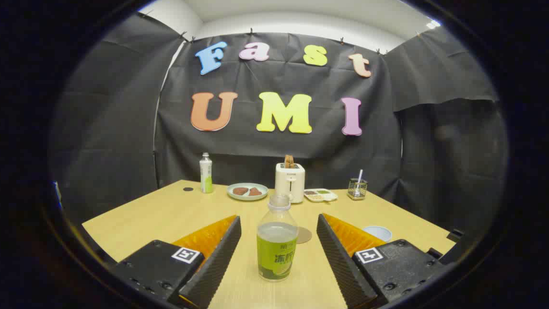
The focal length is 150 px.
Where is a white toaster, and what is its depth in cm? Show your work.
Location: (290, 182)
Edges: (275, 182), (304, 183)
Span in pixels = sqrt((304 - 275)^2 + (183 - 182)^2) = 29 px
Real span: about 11.8 cm
Depth = focal length * real span / span in pixels = 150 * 11.8 / 29 = 61.0 cm
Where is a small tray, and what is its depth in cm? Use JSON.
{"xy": [321, 196], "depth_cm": 68.8}
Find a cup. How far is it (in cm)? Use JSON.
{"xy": [377, 232], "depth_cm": 25.2}
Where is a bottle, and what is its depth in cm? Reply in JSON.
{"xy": [277, 241], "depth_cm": 17.0}
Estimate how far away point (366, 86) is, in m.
0.92
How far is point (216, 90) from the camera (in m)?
0.85
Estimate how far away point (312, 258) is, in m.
0.27
